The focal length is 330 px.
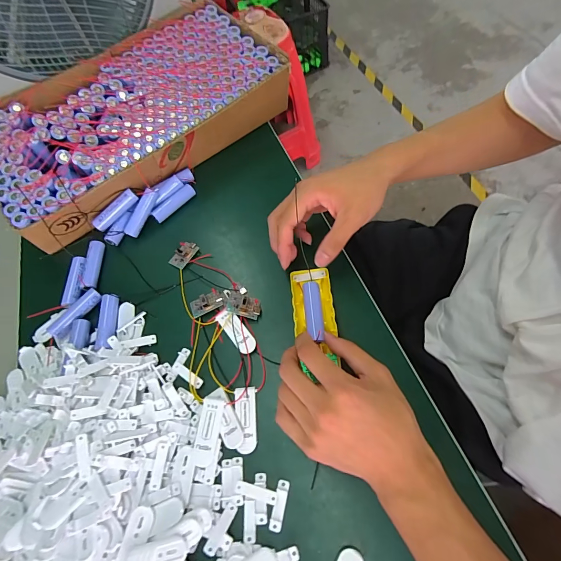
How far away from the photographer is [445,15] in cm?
175.0

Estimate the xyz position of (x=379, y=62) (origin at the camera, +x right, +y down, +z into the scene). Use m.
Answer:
(0.520, -1.141, 1.715)

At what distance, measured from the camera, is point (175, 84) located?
18.23 inches

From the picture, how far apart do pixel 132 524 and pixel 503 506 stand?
2.225 ft

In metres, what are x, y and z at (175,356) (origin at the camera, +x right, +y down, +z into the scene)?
(-0.112, 0.081, 0.349)

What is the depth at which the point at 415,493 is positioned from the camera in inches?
9.24

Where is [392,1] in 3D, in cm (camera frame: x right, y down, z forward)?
(63.7, -158.7, 186.7)

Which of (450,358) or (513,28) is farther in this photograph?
(513,28)

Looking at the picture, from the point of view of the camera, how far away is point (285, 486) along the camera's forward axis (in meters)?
0.283

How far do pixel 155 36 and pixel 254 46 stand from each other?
0.148m

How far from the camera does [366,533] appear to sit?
0.862 feet

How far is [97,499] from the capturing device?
271 millimetres

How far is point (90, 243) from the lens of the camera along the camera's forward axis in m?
0.417

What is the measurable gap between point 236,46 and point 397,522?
588 millimetres

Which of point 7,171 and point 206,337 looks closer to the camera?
point 206,337

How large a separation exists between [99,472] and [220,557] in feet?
0.405

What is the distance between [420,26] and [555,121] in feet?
6.308

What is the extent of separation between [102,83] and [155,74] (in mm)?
74

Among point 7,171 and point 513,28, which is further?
point 513,28

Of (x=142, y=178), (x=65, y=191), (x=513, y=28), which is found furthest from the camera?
(x=513, y=28)

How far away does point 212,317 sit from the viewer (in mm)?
364

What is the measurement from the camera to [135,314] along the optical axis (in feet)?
1.237

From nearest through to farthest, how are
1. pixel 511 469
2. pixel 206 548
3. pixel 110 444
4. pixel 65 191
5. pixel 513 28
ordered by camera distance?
pixel 206 548
pixel 110 444
pixel 511 469
pixel 65 191
pixel 513 28
